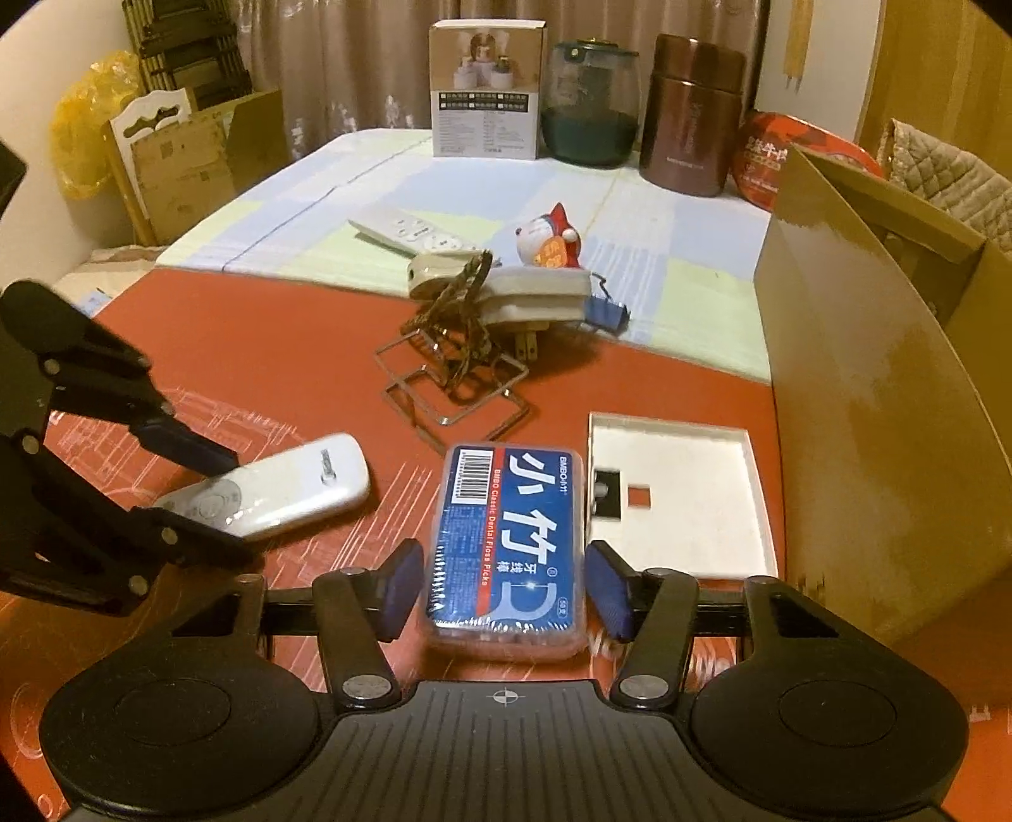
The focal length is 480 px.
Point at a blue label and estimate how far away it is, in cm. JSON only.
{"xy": [504, 549], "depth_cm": 14.0}
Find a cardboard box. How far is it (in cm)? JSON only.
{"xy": [482, 64], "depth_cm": 42.6}
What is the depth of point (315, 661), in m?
0.154
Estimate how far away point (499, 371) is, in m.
0.269
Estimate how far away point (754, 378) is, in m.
0.271
